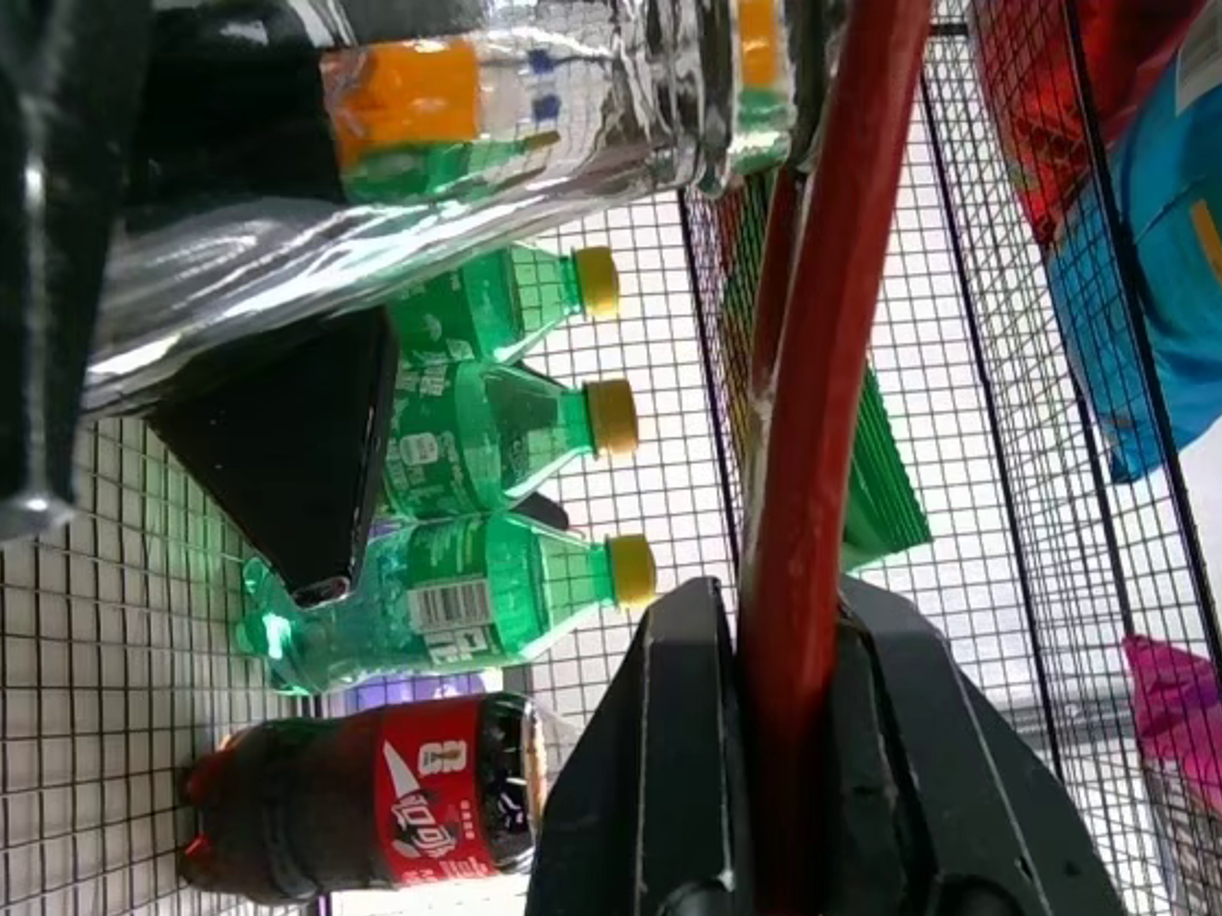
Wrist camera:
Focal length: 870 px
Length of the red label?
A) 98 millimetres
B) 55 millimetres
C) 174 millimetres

B

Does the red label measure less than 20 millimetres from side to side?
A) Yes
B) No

B

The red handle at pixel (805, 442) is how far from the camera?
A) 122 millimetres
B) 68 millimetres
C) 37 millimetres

B

